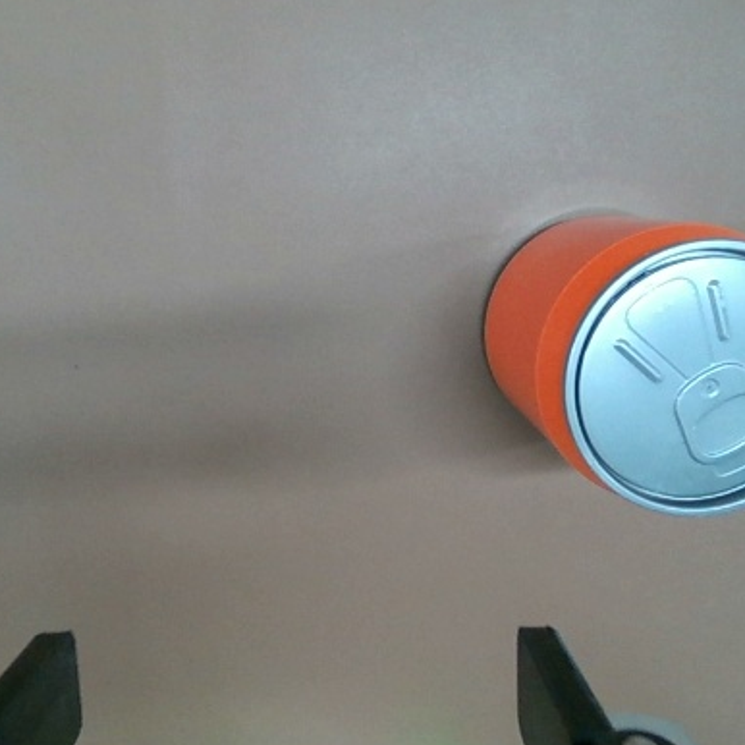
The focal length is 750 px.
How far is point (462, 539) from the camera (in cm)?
67.2
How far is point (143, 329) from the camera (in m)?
0.627
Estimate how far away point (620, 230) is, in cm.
48.6
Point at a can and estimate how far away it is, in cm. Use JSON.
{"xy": [672, 354], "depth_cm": 42.5}
